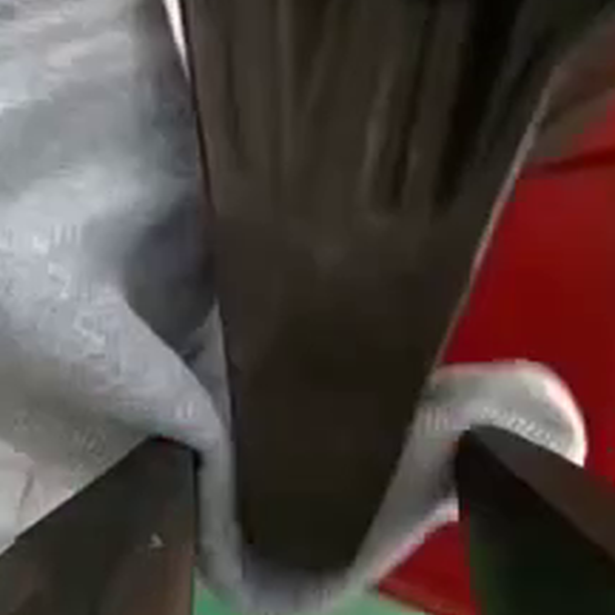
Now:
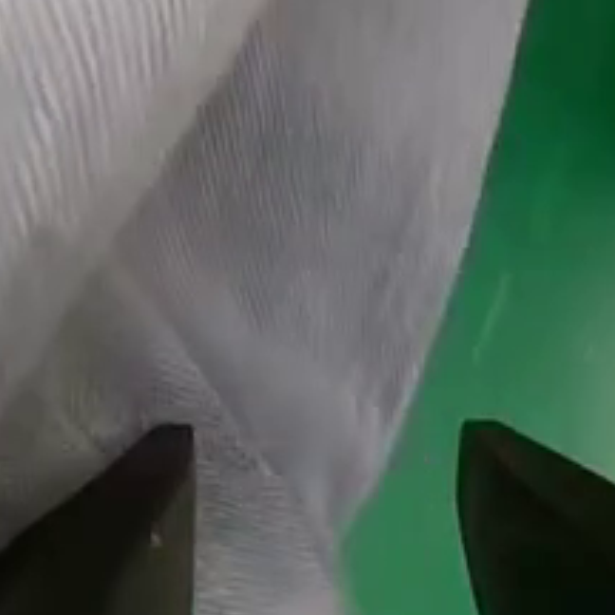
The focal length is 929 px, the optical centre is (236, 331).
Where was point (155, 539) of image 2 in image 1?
on the gripper
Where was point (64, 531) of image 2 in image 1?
on the gripper
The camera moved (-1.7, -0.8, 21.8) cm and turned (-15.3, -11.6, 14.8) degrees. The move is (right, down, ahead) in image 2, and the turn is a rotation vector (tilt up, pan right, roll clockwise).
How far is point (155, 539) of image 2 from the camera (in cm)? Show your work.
Same point in image 1: it moves with the camera, so can't triangulate
Depth by eye ≈ 7.8 cm
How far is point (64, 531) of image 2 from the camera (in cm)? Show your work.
Same point in image 1: it moves with the camera, so can't triangulate
Depth by eye ≈ 7.7 cm
